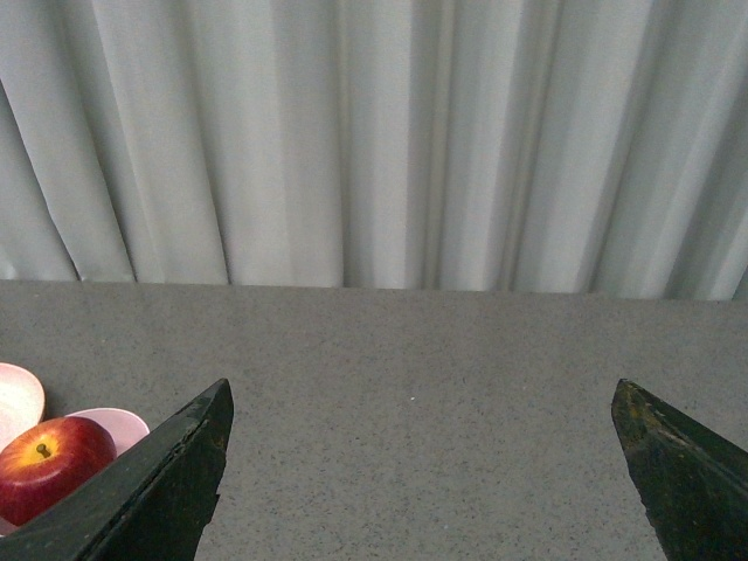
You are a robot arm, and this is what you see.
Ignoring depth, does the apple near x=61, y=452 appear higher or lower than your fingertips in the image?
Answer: lower
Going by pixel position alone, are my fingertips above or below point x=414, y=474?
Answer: above
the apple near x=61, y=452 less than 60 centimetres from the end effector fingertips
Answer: yes
